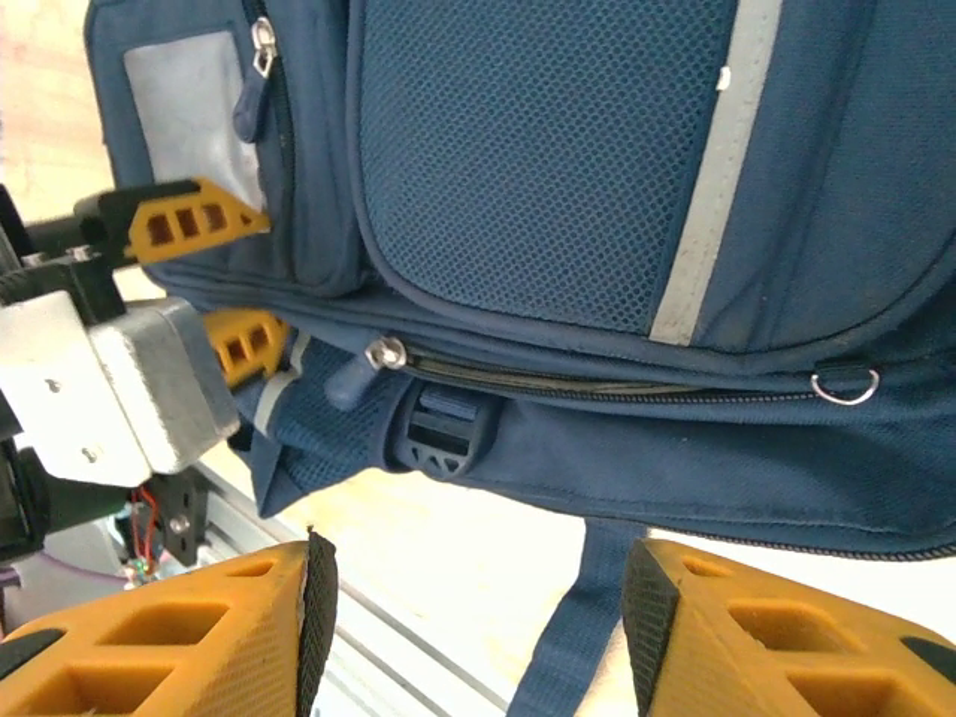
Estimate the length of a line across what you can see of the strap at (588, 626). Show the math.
True size ~ 2.4 cm
Edge pixels: (554, 612), (610, 636)
Apparent size = sqrt((610 - 554)**2 + (636 - 612)**2) = 61 px
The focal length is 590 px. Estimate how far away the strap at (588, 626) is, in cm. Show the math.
Distance from the camera = focal length * true size / apparent size = 590 * 2.4 / 61 = 23.2 cm
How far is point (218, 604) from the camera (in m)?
0.071
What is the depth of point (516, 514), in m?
0.248
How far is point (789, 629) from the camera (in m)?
0.071
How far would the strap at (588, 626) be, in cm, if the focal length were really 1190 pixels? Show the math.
Distance from the camera = focal length * true size / apparent size = 1190 * 2.4 / 61 = 46.8 cm
